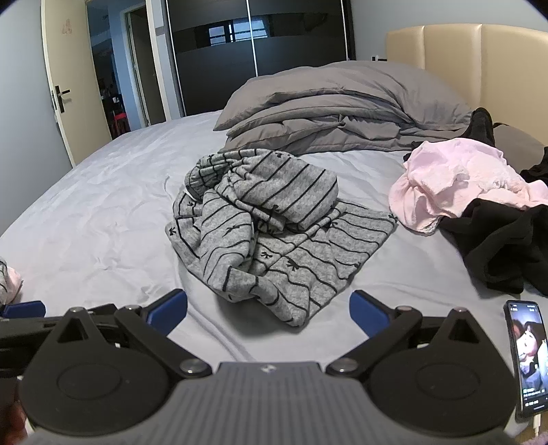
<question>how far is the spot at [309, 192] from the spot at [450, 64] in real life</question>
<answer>Straight-line distance, the spot at [450, 64] to the spot at [309, 192]: 47.1 inches.</answer>
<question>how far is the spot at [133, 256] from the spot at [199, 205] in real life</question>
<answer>Straight-line distance, the spot at [199, 205] to the spot at [133, 256]: 5.6 inches.</answer>
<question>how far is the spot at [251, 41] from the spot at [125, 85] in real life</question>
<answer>Straight-line distance, the spot at [125, 85] to the spot at [251, 41]: 84.4 inches.</answer>
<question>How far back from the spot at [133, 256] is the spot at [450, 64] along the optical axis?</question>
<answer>Seen from the camera, the spot at [450, 64] lies further off than the spot at [133, 256] by about 17.3 inches.</answer>
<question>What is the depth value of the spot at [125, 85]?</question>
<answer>The spot at [125, 85] appears at a camera distance of 111.4 inches.</answer>
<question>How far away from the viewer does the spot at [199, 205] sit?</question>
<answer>In camera coordinates, the spot at [199, 205] has a depth of 16.6 inches.</answer>
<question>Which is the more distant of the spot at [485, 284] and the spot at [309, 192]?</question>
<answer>Comparing the spot at [309, 192] and the spot at [485, 284], the more distant object is the spot at [309, 192].</answer>
